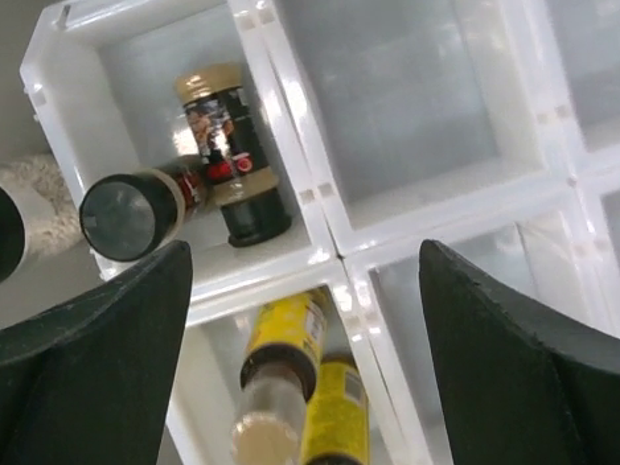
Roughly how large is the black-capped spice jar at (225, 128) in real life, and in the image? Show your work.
Physical size ≈ 10.3 cm
Edges: (205, 67), (262, 240)
Size in pixels = √((262 − 205)² + (240 − 67)²) = 182 px
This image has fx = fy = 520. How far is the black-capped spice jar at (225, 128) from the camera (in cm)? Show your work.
Distance from the camera = focal length × physical size ÷ size in pixels = 520 × 10.3 ÷ 182 = 29.4 cm
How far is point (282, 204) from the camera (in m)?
0.312
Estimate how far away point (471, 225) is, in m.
0.259
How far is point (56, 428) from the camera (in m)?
0.070
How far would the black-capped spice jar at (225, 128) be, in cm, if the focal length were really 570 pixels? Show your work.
Distance from the camera = focal length × physical size ÷ size in pixels = 570 × 10.3 ÷ 182 = 32.3 cm
